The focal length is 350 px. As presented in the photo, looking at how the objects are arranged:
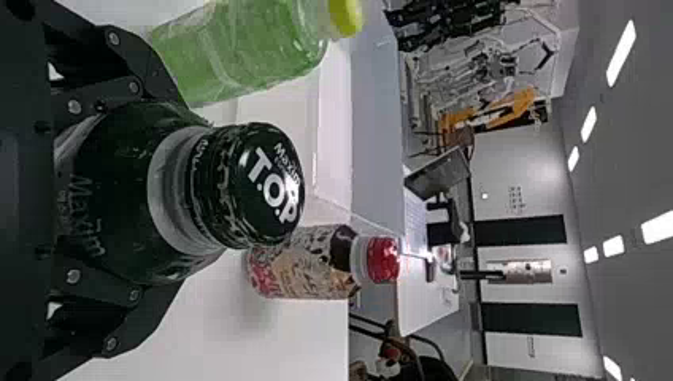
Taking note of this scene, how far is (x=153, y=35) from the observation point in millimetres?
229

